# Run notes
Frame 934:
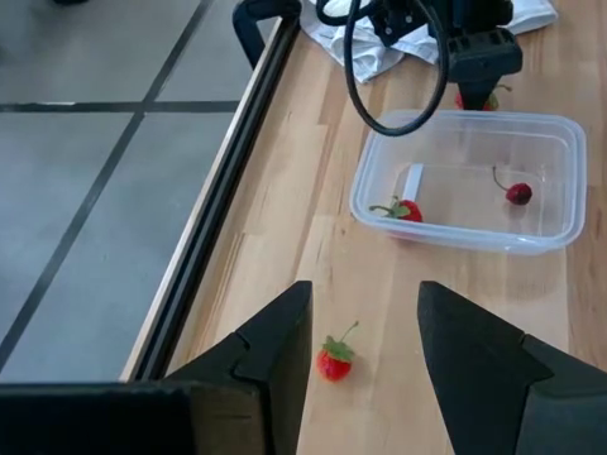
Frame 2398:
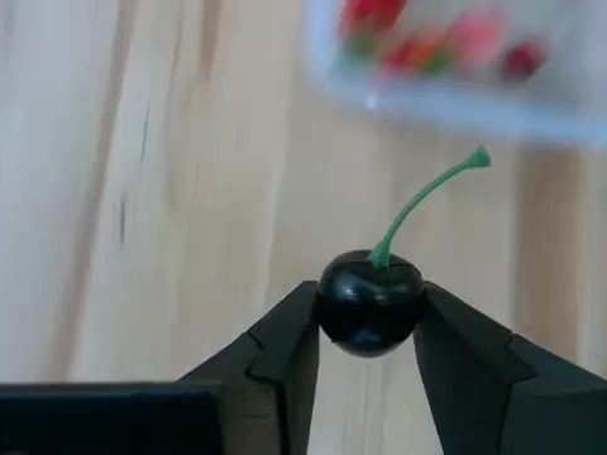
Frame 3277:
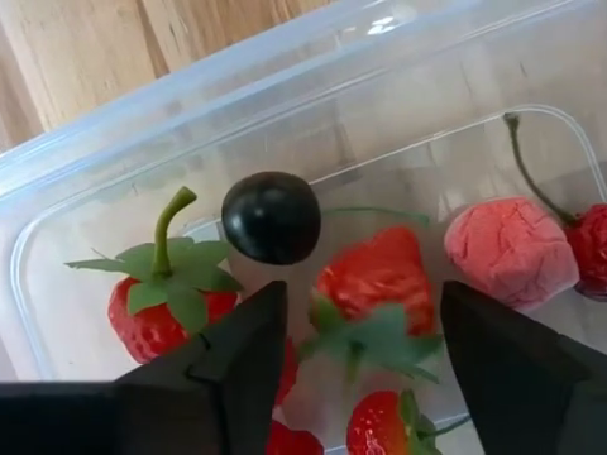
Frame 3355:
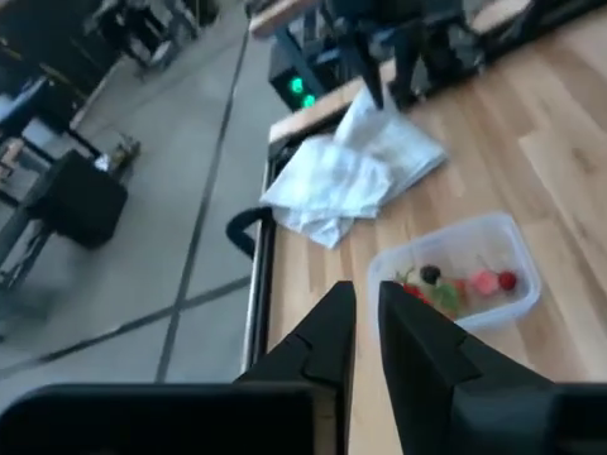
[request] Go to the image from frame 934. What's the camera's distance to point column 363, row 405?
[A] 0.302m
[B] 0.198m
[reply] [A]
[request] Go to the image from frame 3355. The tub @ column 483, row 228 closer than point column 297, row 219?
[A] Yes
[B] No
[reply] [A]
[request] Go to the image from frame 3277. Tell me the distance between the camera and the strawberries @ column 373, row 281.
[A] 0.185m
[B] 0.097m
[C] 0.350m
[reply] [B]
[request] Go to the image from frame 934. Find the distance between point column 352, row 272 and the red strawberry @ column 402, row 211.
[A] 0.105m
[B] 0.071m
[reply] [B]
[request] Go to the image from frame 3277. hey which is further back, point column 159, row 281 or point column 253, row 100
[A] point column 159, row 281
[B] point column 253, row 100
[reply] [B]
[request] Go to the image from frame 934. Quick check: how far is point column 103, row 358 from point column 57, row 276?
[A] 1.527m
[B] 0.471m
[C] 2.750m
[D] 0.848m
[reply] [B]
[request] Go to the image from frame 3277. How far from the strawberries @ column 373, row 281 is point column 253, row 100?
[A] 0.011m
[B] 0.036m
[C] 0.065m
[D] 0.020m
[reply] [C]
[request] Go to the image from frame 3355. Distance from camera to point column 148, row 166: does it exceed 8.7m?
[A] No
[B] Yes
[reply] [A]
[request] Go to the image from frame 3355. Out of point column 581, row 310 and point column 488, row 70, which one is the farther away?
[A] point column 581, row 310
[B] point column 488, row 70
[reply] [B]
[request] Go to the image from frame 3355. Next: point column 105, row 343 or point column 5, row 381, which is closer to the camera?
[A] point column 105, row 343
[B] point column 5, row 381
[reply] [A]
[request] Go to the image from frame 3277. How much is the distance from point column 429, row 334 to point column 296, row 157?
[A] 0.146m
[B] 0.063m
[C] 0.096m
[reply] [B]
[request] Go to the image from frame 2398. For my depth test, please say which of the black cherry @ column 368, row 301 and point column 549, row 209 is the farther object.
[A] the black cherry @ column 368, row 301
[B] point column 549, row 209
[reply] [B]
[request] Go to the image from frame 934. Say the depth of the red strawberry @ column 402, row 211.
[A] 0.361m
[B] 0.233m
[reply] [A]
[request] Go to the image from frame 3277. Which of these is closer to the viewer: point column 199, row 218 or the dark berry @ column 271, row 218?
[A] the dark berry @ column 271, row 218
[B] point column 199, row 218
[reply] [A]
